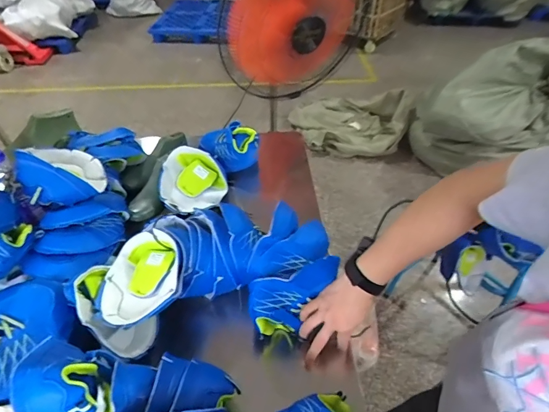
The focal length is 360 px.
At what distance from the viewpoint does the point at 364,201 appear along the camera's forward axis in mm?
1984

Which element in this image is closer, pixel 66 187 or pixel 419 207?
pixel 419 207

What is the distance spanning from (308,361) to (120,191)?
1.835 ft

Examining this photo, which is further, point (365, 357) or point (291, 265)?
point (365, 357)

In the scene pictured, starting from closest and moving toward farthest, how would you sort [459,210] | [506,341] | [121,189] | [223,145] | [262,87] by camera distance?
[506,341]
[459,210]
[121,189]
[223,145]
[262,87]

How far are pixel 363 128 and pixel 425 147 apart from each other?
43.0cm

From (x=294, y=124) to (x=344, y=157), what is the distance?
1.744ft

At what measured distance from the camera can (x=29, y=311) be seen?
0.56 metres

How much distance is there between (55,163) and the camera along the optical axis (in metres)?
0.79

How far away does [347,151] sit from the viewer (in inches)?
89.41

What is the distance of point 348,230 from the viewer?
1821mm

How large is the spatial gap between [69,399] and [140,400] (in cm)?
8.0

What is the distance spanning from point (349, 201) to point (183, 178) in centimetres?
127.2

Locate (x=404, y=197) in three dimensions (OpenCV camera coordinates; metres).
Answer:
(0.736, -0.049, 2.047)

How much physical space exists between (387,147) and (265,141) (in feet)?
4.21

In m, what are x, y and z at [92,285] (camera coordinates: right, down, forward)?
(-0.311, 0.135, 0.615)

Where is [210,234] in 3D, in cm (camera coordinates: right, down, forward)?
(-11.8, 5.3, 66.9)

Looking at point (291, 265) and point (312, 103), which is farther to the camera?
point (312, 103)

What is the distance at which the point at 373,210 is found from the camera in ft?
6.32

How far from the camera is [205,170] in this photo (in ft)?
3.00

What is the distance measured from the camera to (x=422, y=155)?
207.2cm

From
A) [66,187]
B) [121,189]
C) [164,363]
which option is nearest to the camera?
[164,363]

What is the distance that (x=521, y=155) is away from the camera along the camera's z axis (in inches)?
13.90
